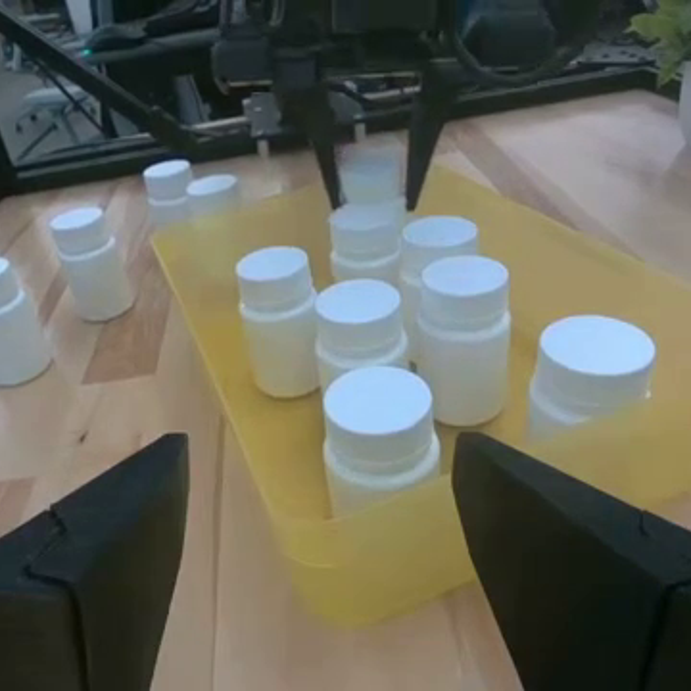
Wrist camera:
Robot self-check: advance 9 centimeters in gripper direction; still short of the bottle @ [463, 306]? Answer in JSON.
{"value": true}
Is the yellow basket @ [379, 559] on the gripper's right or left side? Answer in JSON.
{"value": "right"}
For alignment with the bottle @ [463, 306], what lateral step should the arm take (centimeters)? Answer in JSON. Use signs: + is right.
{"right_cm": 7.0}
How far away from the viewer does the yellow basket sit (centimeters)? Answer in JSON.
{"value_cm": 19.6}
